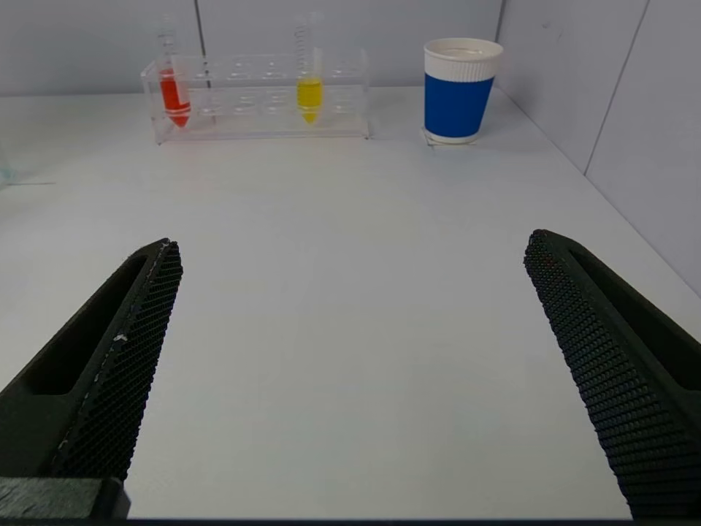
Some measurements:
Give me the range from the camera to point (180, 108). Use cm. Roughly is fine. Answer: The camera is 50 centimeters from point (180, 108).
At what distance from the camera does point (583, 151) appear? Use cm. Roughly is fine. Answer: Somewhere near 47 centimeters.
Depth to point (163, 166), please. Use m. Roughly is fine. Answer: 0.47 meters, roughly.
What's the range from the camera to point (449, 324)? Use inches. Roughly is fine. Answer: Somewhere near 12 inches.
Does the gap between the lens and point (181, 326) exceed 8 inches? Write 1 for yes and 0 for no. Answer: 1
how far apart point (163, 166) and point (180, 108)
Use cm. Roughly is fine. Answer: Approximately 8 centimeters.
